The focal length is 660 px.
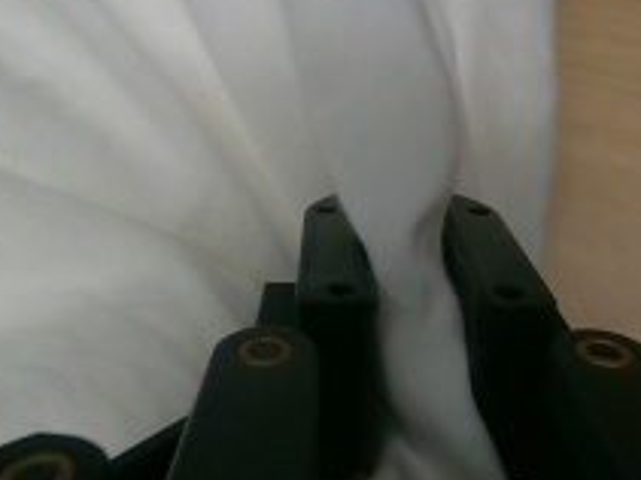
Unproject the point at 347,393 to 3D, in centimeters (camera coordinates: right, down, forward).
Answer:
(0.3, 1.8, 7.6)

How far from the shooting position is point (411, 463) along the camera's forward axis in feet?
0.268

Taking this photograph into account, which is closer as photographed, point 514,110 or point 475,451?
point 475,451

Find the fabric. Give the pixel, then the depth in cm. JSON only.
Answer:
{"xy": [19, 116], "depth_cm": 15.2}

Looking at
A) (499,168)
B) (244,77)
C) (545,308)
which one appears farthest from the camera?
(244,77)

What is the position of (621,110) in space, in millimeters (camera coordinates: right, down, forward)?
(60, -26, 129)

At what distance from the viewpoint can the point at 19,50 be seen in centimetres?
16.1

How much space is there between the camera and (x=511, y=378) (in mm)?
74

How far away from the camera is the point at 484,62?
126 millimetres

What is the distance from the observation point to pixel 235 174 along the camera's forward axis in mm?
128

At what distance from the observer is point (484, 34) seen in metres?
0.130

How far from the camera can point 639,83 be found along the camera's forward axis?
0.431ft

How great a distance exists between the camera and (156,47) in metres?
0.149

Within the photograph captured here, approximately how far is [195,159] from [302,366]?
73 mm

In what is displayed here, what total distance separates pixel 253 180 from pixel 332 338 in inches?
2.26

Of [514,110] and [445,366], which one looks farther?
[514,110]

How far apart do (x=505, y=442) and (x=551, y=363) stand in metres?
0.013

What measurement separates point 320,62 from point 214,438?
0.086 metres
